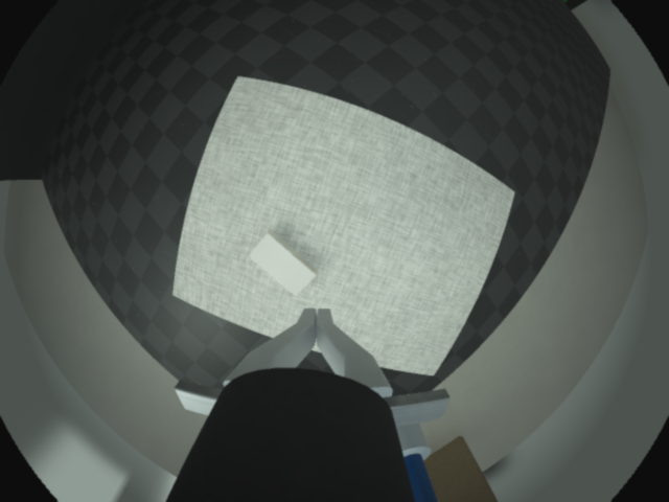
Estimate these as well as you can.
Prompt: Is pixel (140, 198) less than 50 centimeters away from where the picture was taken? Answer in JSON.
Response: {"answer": true}

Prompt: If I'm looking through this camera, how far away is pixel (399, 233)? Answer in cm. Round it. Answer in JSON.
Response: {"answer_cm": 24}

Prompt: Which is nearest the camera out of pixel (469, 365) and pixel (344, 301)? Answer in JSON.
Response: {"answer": "pixel (344, 301)"}

